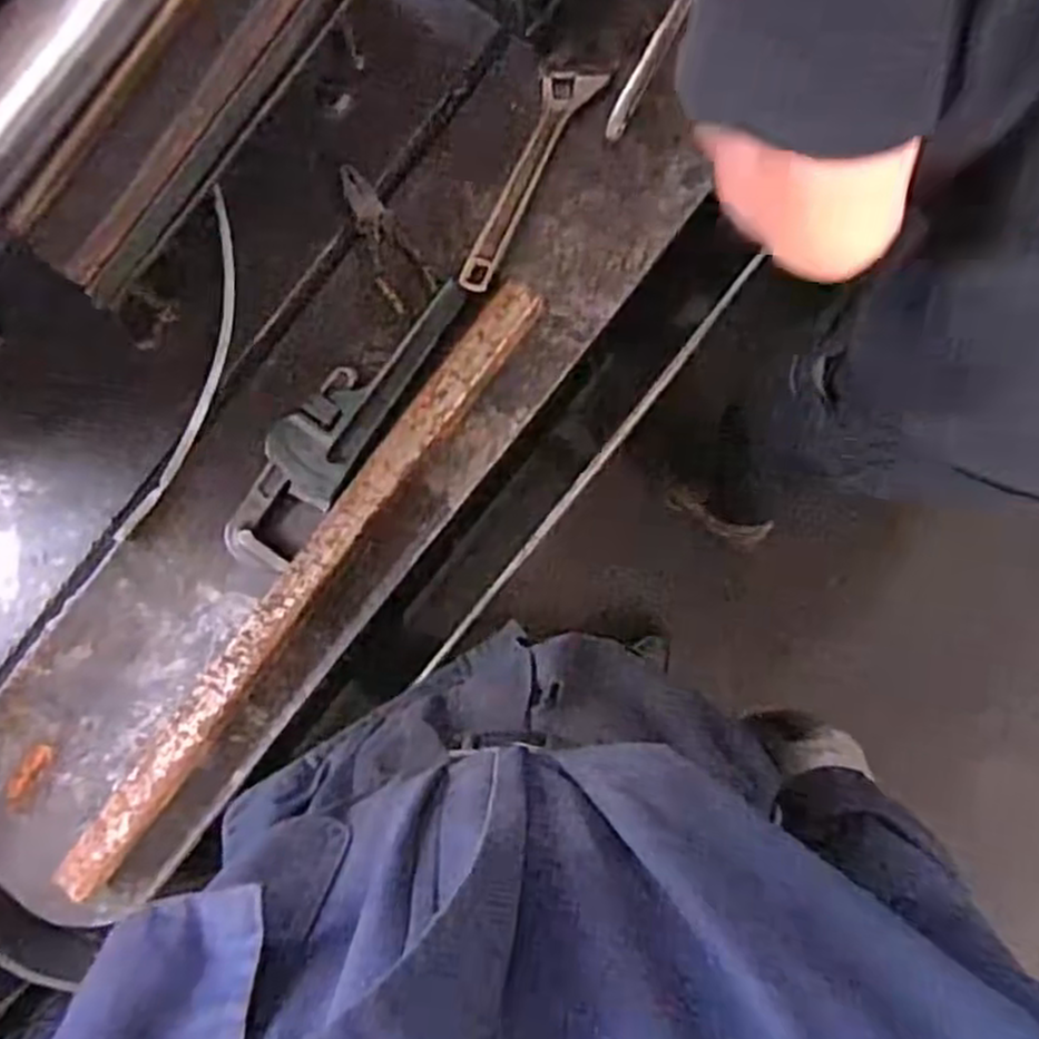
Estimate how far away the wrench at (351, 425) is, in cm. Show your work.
Edges: (451, 279), (256, 569)
Actual size across the line of sight: about 38.2 cm
Apparent size = sqrt((451 - 256)^2 + (569 - 279)^2) = 349 px
Focal length: about 830 px
Depth = focal length * actual size / apparent size = 830 * 38.2 / 349 = 90.8 cm
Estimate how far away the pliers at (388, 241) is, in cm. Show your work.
Edges: (340, 167), (430, 298)
Actual size across the line of sight: about 17.5 cm
Apparent size = sqrt((430 - 340)^2 + (298 - 167)^2) = 159 px
Depth = focal length * actual size / apparent size = 830 * 17.5 / 159 = 91.4 cm
